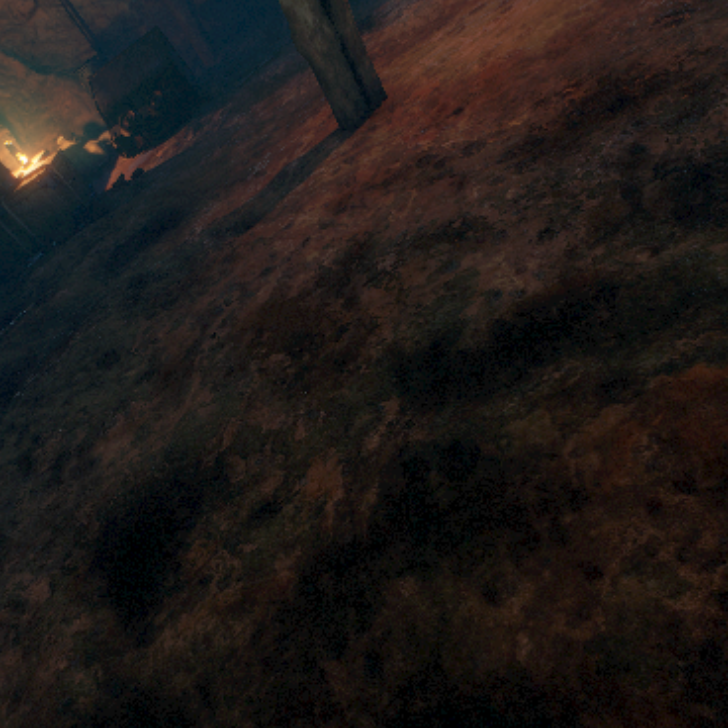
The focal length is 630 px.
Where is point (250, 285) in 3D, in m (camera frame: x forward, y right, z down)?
(5.17, -0.92, -0.58)

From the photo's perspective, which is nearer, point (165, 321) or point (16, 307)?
point (165, 321)

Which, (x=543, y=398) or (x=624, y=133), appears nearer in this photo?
(x=543, y=398)

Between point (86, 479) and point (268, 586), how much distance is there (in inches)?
84.1

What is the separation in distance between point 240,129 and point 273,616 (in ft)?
25.2

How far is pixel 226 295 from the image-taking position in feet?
17.1

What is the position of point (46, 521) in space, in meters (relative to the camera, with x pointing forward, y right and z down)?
(4.22, -2.23, 1.11)

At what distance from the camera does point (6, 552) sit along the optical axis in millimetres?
4144

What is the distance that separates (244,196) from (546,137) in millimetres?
3495

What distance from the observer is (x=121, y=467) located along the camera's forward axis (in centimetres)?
423

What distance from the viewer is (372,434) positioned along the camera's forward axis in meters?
3.31

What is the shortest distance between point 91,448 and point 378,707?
129 inches

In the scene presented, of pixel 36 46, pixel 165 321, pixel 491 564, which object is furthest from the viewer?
pixel 36 46

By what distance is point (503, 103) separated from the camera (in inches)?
215

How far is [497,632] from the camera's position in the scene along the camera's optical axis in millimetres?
2162

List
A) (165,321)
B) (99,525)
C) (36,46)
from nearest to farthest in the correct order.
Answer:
1. (99,525)
2. (165,321)
3. (36,46)

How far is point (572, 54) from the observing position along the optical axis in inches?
211

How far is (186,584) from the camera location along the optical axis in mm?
3162

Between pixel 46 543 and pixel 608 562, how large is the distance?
355 centimetres

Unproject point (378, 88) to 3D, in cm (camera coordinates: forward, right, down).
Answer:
(687, 13, -269)

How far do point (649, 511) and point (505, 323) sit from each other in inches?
58.0

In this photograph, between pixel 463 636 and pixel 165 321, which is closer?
pixel 463 636

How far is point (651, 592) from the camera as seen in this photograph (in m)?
1.99
